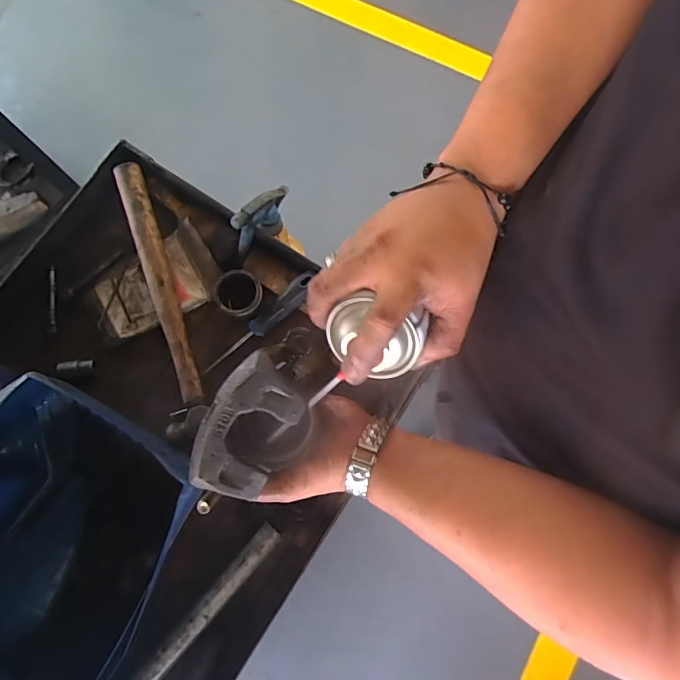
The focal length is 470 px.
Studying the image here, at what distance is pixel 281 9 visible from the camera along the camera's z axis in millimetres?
1611

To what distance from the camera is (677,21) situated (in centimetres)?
21.2

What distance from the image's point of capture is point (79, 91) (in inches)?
59.35

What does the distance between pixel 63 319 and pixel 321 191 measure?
1338mm

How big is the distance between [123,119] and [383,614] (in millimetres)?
1778

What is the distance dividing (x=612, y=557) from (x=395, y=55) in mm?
1700

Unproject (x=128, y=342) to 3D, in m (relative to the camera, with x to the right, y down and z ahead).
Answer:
(-0.247, 0.002, 0.546)

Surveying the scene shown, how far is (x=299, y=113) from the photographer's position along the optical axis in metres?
1.674

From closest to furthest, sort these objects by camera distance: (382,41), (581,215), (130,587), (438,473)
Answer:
(581,215) < (438,473) < (130,587) < (382,41)

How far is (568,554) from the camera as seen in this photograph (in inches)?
11.64

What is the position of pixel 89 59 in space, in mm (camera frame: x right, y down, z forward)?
(-800, -898, 1495)

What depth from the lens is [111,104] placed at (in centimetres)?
158.2

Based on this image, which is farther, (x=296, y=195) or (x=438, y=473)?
(x=296, y=195)

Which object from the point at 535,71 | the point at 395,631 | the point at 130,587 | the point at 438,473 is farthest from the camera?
the point at 395,631

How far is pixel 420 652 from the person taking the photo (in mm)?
1278

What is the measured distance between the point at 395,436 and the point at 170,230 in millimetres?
370

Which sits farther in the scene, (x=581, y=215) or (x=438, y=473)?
(x=438, y=473)

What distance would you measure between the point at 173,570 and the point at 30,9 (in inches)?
65.04

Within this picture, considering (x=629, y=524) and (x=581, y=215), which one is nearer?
(x=581, y=215)

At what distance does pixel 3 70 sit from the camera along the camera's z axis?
133.3cm

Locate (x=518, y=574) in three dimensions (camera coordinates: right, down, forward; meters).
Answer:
(0.117, 0.154, 0.307)

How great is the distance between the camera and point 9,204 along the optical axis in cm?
130.5

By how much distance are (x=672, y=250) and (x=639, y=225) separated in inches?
0.83
